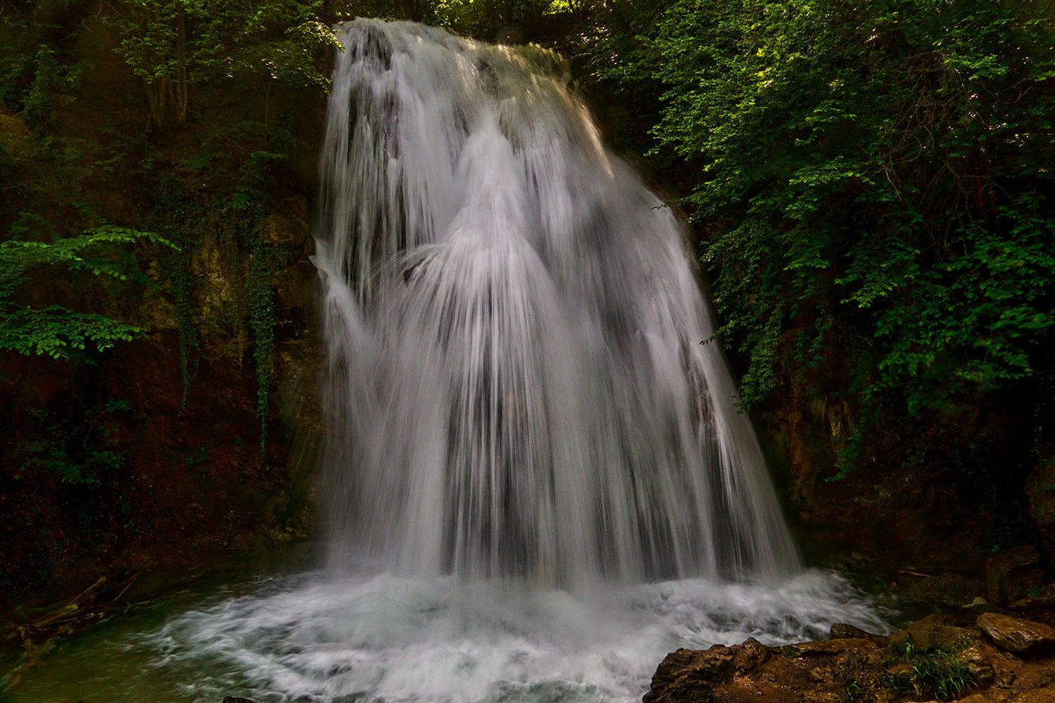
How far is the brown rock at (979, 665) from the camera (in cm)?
400.0
